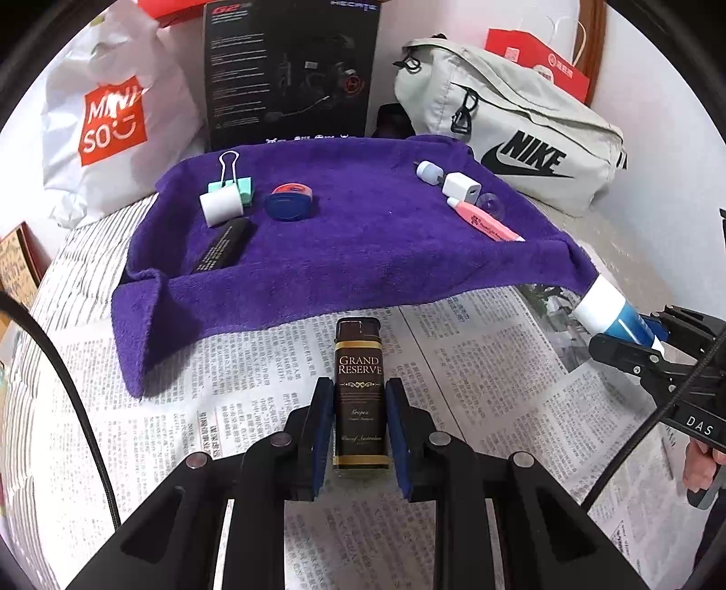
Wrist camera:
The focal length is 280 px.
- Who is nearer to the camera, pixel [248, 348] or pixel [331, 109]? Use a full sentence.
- Between pixel [248, 348] and pixel [331, 109], the lens is nearest to pixel [248, 348].
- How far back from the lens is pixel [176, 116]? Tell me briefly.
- Along the camera's viewing axis, pixel [176, 116] is 199 mm out.
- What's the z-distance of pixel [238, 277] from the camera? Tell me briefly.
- The distance between the lens and pixel [238, 277] is 125 mm.
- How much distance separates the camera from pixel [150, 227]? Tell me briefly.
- The distance between the lens and pixel [150, 227] is 151 mm.
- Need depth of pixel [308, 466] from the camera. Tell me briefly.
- The camera depth at pixel [308, 466] is 68 mm.
